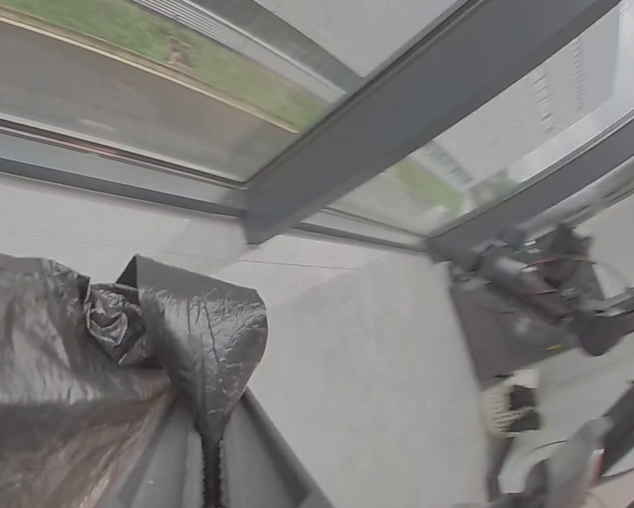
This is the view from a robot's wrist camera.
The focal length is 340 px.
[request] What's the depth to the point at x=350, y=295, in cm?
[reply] 125.2 cm
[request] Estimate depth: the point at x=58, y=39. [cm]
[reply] 35.7 cm
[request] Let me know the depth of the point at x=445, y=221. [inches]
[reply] 74.1 in
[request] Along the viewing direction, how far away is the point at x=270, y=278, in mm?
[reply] 951 mm
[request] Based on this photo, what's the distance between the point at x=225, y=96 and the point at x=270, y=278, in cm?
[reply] 50.5 cm
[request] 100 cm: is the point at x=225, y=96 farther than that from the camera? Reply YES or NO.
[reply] NO
